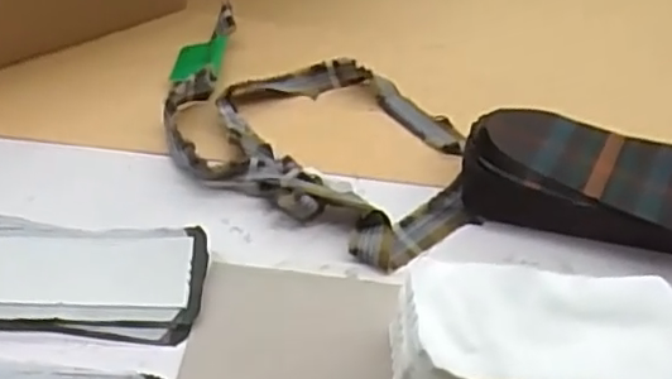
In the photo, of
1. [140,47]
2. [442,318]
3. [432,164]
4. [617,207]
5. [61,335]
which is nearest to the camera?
[442,318]

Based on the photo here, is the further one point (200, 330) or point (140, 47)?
point (140, 47)

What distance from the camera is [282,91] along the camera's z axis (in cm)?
61.3

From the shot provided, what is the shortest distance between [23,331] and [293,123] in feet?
0.816

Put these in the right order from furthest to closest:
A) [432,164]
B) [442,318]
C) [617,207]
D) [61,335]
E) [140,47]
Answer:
[140,47], [432,164], [617,207], [61,335], [442,318]

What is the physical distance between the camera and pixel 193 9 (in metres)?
0.692

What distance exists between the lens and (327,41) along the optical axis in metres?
0.666

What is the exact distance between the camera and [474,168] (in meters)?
0.518

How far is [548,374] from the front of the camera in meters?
0.392

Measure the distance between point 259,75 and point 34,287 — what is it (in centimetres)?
25.2

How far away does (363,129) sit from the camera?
587 millimetres

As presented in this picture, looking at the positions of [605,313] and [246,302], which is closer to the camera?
[605,313]

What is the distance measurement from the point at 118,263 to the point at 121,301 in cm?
2.8

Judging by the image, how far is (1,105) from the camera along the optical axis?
0.605 m

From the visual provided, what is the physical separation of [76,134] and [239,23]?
0.175 m

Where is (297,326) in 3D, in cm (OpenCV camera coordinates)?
(-2.3, 8.3, 46.6)

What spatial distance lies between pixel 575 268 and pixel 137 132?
333mm

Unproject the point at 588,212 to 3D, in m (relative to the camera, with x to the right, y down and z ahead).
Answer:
(0.162, 0.015, 0.500)

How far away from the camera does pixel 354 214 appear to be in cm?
52.5

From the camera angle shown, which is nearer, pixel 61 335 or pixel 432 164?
pixel 61 335

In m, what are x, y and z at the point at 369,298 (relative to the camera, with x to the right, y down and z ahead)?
(0.021, 0.068, 0.477)

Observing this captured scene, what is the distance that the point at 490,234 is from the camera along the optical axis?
0.523 meters

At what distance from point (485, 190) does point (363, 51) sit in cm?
20.0
